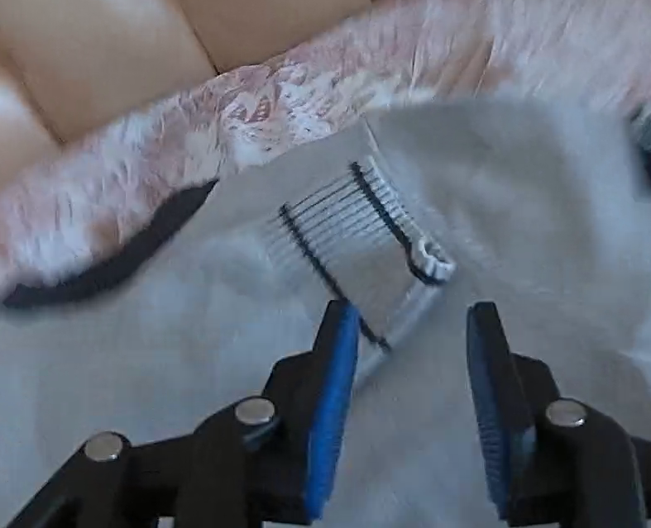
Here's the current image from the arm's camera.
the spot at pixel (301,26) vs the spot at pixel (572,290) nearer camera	the spot at pixel (572,290)
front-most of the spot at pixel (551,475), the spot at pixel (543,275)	the spot at pixel (551,475)
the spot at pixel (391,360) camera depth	159 mm
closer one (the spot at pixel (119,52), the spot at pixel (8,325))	the spot at pixel (8,325)
